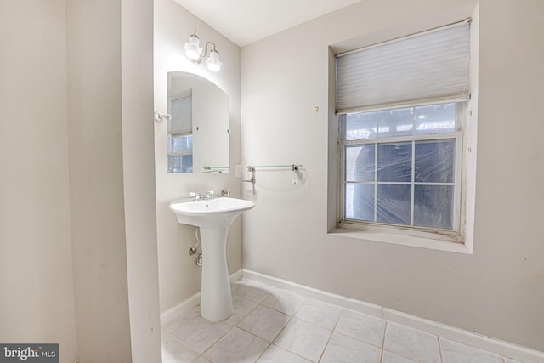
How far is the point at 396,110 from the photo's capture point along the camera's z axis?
166 cm

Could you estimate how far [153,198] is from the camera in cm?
81

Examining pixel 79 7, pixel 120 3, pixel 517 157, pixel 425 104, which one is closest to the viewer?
pixel 120 3

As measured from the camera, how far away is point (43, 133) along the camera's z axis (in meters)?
0.85

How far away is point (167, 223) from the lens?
1.51 metres

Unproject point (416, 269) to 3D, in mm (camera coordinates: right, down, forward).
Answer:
(1001, 610, 1435)

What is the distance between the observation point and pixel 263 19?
1721 mm

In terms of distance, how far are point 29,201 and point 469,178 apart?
2.32 metres

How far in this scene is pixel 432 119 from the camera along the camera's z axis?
1.57m

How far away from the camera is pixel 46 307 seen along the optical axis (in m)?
0.87

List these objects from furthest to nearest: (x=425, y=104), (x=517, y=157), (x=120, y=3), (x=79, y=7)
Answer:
(x=425, y=104) > (x=517, y=157) > (x=79, y=7) > (x=120, y=3)

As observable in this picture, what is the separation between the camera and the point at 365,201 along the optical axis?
1819 mm

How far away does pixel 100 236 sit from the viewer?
80 centimetres

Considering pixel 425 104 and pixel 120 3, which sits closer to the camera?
pixel 120 3

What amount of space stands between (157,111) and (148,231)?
97cm

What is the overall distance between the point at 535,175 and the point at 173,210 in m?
2.12

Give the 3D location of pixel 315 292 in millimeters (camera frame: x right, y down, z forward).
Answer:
(374, 943, 1773)

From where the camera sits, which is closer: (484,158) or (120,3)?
(120,3)

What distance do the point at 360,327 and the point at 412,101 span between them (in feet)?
5.48

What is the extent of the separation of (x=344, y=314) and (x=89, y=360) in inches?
60.4

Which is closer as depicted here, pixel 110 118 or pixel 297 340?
pixel 110 118

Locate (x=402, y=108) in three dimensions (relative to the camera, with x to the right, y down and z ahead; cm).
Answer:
(102, -57, 162)

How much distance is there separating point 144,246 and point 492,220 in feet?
6.06
